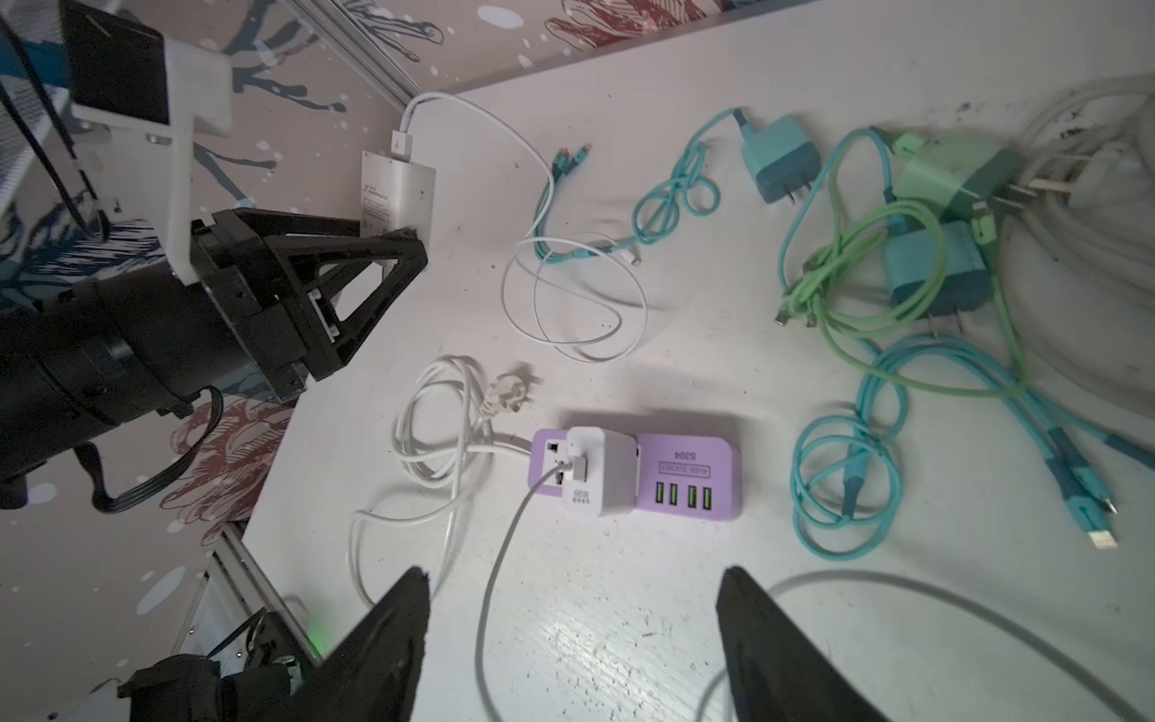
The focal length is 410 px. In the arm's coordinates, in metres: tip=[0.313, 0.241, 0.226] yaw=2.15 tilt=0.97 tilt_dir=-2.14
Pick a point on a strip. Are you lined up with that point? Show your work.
Strip: pixel (681, 476)
Where the gripper would land if it went straight down: (738, 551)
Error right in the picture ≈ -0.023 m
Error up in the picture ≈ 0.043 m
Picture right, in the arm's axes = (cos(yaw), sin(yaw)) = (cos(2.15), sin(2.15)) = (-0.547, 0.837)
Picture up, in the arm's axes = (-sin(yaw), cos(yaw)) = (-0.837, -0.547)
Move = error right · picture right + error up · picture up = -0.023 · (-0.547, 0.837) + 0.043 · (-0.837, -0.547) = (-0.023, -0.043) m
New position = tip + move = (0.313, 0.241) + (-0.023, -0.043) = (0.290, 0.198) m
Distance to move = √((-0.023)² + (-0.043)²) = 0.049 m
Lined up (within 0.02 m)? 0.049 ≥ 0.02, so no
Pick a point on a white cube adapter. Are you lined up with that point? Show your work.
White cube adapter: pixel (603, 462)
Where the gripper would land if it went straight down: (738, 551)
Error right in the picture ≈ -0.056 m
Error up in the picture ≈ 0.047 m
Picture right, in the arm's axes = (cos(yaw), sin(yaw)) = (cos(2.15), sin(2.15)) = (-0.547, 0.837)
Picture up, in the arm's axes = (-sin(yaw), cos(yaw)) = (-0.837, -0.547)
Move = error right · picture right + error up · picture up = -0.056 · (-0.547, 0.837) + 0.047 · (-0.837, -0.547) = (-0.009, -0.073) m
New position = tip + move = (0.313, 0.241) + (-0.009, -0.073) = (0.304, 0.168) m
Distance to move = √((-0.009)² + (-0.073)²) = 0.074 m
Lined up (within 0.02 m)? 0.074 ≥ 0.02, so no
